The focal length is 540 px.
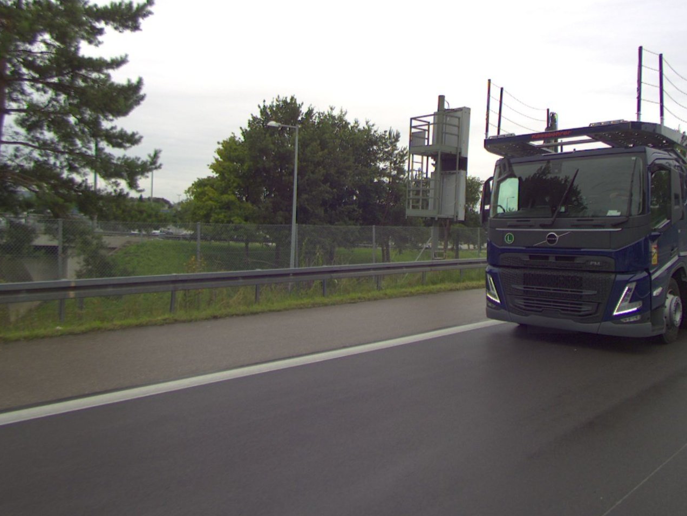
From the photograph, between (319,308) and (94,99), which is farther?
(94,99)

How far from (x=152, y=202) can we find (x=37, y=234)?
10.1ft

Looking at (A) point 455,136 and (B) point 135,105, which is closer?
(B) point 135,105

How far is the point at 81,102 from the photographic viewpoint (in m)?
12.2

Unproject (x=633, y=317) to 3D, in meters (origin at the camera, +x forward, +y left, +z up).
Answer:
(7.08, -3.77, -0.75)

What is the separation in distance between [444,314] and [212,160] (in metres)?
31.4

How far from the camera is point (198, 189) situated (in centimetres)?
3813

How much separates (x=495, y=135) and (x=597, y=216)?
207 centimetres

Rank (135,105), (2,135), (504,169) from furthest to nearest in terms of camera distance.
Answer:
(135,105) → (2,135) → (504,169)

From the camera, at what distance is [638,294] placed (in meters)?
7.11

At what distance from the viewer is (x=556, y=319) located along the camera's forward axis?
783cm

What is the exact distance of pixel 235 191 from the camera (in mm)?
38095

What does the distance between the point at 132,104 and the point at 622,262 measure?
42.0 ft

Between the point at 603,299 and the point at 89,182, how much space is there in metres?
12.2

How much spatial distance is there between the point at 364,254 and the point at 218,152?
880 inches

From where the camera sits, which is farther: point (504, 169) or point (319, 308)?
point (319, 308)

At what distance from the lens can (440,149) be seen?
17180 mm

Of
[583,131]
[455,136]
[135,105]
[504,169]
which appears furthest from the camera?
[455,136]

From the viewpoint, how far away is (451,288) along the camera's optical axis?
1517 centimetres

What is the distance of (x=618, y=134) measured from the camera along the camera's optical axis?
7420 millimetres

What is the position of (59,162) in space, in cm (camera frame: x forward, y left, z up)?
(1403, 758, 243)

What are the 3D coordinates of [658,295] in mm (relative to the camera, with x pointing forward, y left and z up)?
(7073, -4088, -466)

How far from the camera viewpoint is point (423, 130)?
1762 centimetres
